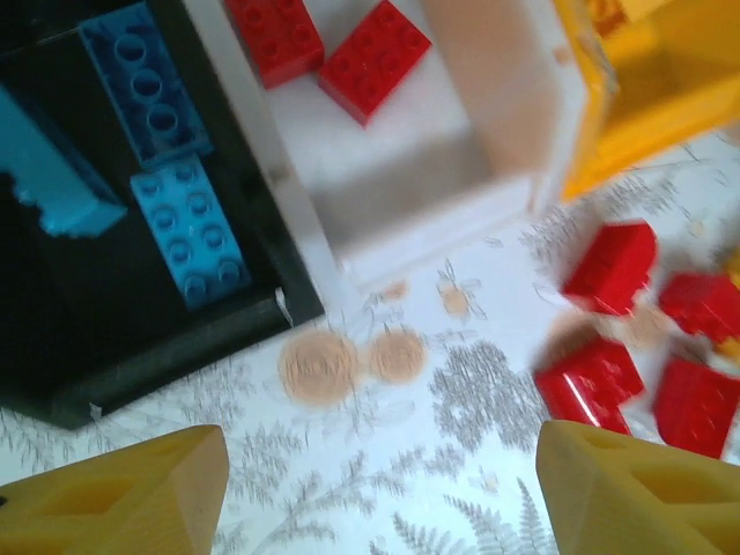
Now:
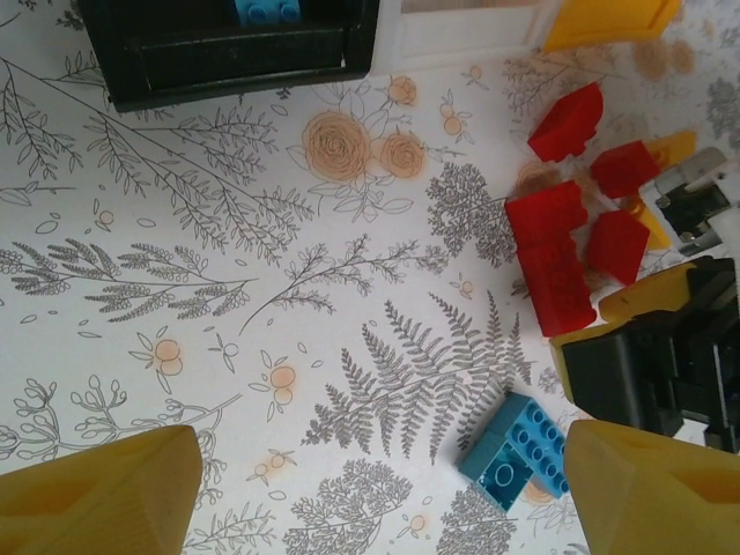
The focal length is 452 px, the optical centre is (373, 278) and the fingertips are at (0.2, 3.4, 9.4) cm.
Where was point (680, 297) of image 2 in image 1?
out of view
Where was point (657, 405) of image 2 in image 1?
out of view
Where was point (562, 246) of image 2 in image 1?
[613, 419]
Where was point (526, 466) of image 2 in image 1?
out of view
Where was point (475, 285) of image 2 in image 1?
[501, 474]
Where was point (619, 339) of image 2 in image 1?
out of view
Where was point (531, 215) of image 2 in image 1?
[568, 384]
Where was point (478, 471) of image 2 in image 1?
out of view
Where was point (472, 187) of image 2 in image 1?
[487, 366]
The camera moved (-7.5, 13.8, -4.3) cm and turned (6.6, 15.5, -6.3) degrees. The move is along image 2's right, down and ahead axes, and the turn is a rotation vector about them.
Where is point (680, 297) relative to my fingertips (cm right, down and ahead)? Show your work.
Match in image 1: out of view, so can't triangulate
Depth by eye: about 25.9 cm
Right of the camera: about 17.8 cm
Down from the camera: about 1.1 cm
From the fingertips = (right, down, depth) - fingertips = (17.8, 1.1, 25.9) - (0.2, 3.4, 9.4) = (17.6, -2.3, 16.5) cm
Would closing now pinch that exact spot? no
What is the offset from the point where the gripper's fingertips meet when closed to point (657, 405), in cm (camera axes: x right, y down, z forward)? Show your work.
Match in image 1: out of view, so can't triangulate
Depth by eye: about 21.3 cm
Right of the camera: about 13.5 cm
Down from the camera: about 6.1 cm
From the fingertips = (right, down, depth) - fingertips = (13.5, 6.1, 21.3) - (0.2, 3.4, 9.4) = (13.3, 2.7, 11.9) cm
Would closing now pinch that exact spot? no
